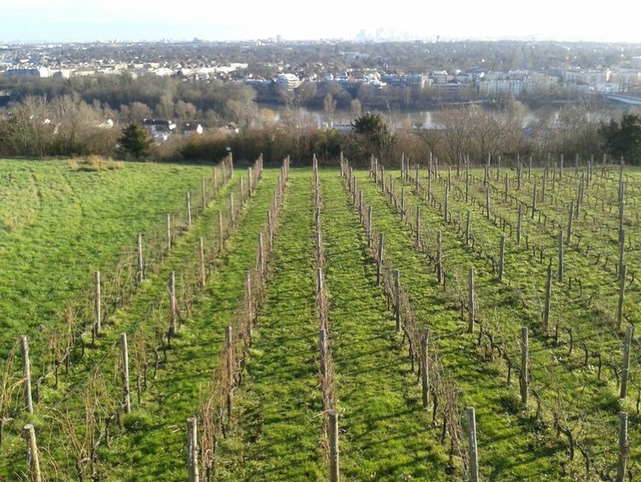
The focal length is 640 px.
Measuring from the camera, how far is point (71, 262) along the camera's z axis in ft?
44.8

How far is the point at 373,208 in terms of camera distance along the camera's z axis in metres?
19.3

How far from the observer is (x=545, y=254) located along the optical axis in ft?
45.9

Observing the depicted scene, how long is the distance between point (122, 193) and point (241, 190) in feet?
14.2

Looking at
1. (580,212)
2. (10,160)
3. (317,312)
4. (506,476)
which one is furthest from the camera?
(10,160)

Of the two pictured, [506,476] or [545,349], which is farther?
[545,349]

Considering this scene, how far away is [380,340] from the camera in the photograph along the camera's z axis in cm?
971

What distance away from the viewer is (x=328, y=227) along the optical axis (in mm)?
16887

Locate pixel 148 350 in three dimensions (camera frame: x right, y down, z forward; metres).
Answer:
(-2.56, 1.64, 9.54)

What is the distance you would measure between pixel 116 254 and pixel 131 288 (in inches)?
101

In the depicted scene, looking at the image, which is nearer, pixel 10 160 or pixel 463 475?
pixel 463 475

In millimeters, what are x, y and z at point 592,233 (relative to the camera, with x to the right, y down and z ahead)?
(6725, -177, 15688)

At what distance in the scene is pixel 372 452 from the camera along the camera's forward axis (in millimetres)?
6936

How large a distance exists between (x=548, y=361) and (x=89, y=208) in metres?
14.4

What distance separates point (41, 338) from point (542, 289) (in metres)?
8.62

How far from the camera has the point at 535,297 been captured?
37.2 feet

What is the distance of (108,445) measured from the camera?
7041 mm

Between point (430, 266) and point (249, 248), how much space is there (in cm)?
446

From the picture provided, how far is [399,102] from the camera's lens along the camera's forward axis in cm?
6633

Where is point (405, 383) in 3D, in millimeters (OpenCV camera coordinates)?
(1128, 1884, 8424)

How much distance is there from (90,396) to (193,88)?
60.9 metres

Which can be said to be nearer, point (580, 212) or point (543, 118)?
point (580, 212)

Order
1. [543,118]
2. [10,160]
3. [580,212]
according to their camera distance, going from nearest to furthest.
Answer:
1. [580,212]
2. [10,160]
3. [543,118]
